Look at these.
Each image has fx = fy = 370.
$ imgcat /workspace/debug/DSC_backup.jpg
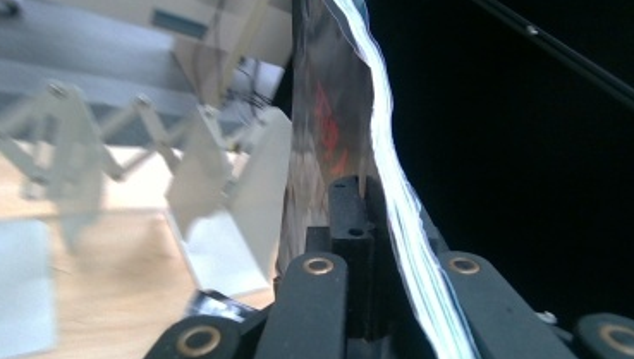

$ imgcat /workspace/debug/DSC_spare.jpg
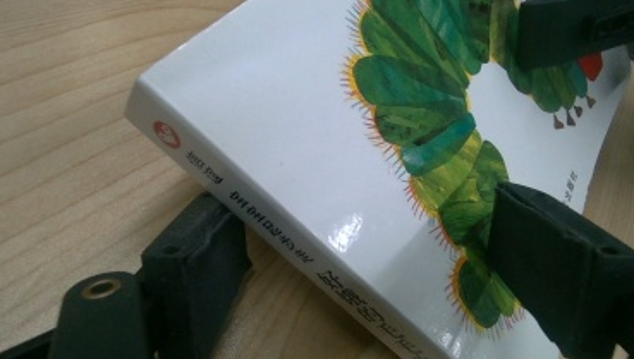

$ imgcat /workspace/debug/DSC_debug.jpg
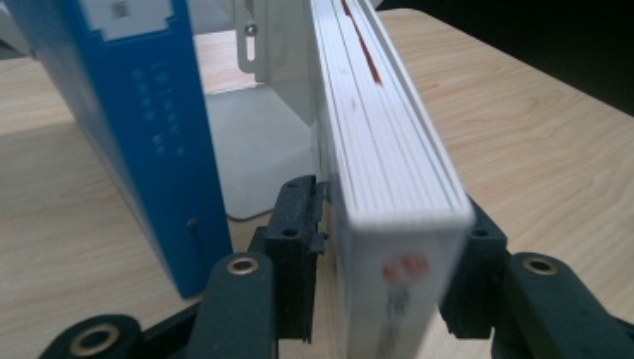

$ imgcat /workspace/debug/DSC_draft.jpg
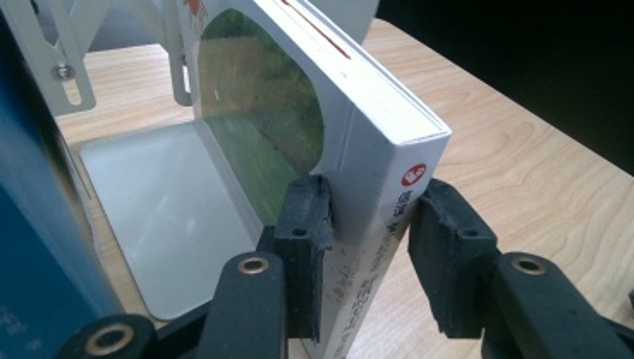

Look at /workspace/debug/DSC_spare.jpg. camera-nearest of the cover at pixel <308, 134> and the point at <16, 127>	The cover at pixel <308, 134>
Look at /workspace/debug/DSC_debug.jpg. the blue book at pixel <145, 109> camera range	106 millimeters
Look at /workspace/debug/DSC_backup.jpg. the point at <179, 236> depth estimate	450 millimeters
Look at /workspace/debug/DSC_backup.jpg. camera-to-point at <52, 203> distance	396 millimeters
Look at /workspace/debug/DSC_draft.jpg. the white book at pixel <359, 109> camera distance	78 millimeters
